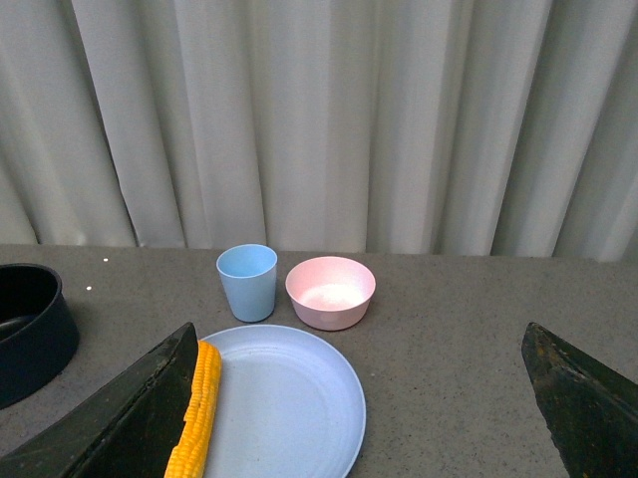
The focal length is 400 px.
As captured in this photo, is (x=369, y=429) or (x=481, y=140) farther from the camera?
(x=481, y=140)

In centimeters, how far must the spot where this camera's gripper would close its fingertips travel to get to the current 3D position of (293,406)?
34.4

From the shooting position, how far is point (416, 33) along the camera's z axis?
0.510 meters

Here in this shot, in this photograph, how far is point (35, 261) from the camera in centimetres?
66.3

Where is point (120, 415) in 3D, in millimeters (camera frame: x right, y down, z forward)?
(-34, 30, 68)

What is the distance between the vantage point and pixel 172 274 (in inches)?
24.62

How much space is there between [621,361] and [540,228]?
245 mm

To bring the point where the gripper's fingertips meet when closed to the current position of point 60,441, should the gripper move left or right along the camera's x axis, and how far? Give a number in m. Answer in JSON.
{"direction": "left", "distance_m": 0.049}

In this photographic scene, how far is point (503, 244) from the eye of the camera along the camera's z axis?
2.276 feet

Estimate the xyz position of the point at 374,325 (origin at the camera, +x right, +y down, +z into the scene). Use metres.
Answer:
(0.072, 0.107, 0.522)

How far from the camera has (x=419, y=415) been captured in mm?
404

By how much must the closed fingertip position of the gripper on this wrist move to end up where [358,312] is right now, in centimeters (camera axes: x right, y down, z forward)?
(4.1, 6.3, 39.9)

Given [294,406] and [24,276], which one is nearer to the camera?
[294,406]

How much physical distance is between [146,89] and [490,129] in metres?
0.497

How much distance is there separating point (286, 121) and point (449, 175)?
277mm

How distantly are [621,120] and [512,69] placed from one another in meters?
0.182

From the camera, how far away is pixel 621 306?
55.2 cm

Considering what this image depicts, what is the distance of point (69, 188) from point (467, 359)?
2.113 feet

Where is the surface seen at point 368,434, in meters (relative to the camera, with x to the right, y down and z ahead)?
(0.048, 0.187, 0.386)

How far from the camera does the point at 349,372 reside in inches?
16.55

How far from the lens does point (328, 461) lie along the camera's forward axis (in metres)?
0.357

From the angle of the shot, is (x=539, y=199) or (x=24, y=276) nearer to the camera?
(x=24, y=276)

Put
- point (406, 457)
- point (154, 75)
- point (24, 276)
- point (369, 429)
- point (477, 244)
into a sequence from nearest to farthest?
point (406, 457) → point (369, 429) → point (24, 276) → point (154, 75) → point (477, 244)

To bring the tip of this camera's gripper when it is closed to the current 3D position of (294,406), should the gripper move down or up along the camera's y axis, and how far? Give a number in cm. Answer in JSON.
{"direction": "down", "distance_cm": 14.7}

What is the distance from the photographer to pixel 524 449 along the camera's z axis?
1.214 ft

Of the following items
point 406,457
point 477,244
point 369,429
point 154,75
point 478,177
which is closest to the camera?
point 406,457

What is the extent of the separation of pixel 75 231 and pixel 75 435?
753 millimetres
